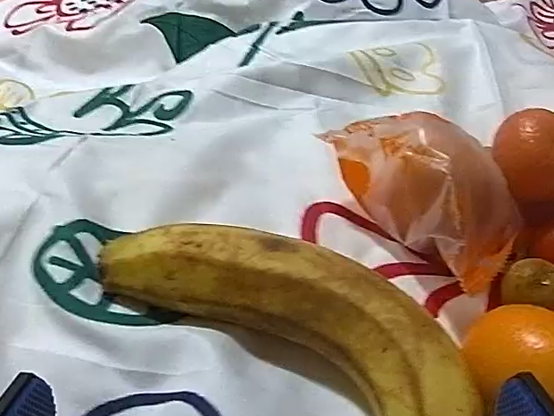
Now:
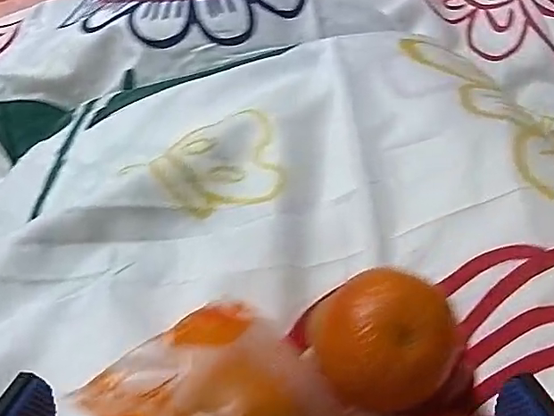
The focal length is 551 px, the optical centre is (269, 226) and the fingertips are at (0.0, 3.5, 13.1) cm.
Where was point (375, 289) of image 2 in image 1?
[536, 113]
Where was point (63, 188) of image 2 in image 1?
[261, 64]
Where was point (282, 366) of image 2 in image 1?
[475, 146]
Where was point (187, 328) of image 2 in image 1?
[410, 115]
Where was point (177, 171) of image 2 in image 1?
[369, 62]
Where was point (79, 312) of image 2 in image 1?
[294, 126]
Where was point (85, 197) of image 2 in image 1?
[296, 61]
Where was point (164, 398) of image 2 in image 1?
[397, 147]
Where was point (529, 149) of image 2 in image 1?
out of view
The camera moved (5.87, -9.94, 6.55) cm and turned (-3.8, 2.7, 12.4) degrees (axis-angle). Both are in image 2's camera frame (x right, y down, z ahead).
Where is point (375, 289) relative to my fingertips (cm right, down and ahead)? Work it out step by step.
Match in image 1: (536, 113)
Lens distortion: too large to triangulate
Estimated depth ≈ 14.3 cm
Right of the camera = (x − centre x) × depth ÷ focal length = (375 − 269) × 14.3 ÷ 551 = 2.8 cm
Down from the camera = (y − centre y) × depth ÷ focal length = (289 − 226) × 14.3 ÷ 551 = 1.6 cm
Offset = (right, down, depth) − fingertips = (2.8, 1.6, 14.3) − (0.0, 3.5, 13.1) = (2.8, -1.9, 1.2) cm
Between the fingers? no
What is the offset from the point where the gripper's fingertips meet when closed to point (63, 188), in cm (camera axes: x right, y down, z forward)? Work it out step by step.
Match in image 1: (261, 64)
Lens distortion: small
Corrected for the turn = (261, 64) rotated by (3.8, -2.7, -12.4) degrees = (195, 32)
Disparity in y = 32 − 188 = -156 px
Pixels from centre = 32 − 226 = -194 px
Depth = (focal length × move down − pixels from centre × move ahead) ÷ disparity = (551 × (-9.94) − (-194) × 6.55) ÷ (-156) = (-5476.94 − (-1270.7)) ÷ (-156) = -4206.24 ÷ (-156) = 27.0 cm
Right of the camera ≈ -10.6 cm
Down from the camera ≈ -2.0 cm
Offset = (right, down, depth) − fingertips = (-10.6, -2.0, 27.0) − (0.0, 3.5, 13.1) = (-10.6, -5.5, 13.9) cm
Between the fingers? no
